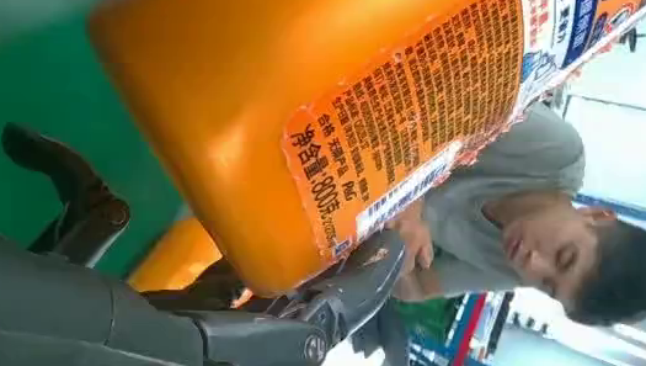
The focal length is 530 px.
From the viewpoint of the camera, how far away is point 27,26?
0.257 meters

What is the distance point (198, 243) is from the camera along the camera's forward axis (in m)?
0.369

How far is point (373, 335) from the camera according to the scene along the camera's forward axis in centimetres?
101.1

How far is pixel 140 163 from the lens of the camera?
36.1cm

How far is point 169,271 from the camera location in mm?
351

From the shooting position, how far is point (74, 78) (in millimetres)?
291

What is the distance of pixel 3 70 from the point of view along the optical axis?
0.825ft

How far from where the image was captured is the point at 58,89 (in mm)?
284
